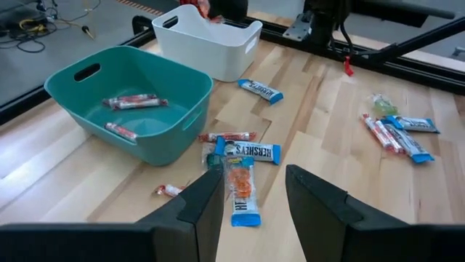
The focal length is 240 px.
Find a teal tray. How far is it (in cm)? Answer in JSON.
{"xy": [123, 71], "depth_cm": 40.1}
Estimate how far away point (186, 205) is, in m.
0.067
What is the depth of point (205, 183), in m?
0.084
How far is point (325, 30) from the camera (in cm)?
54.5
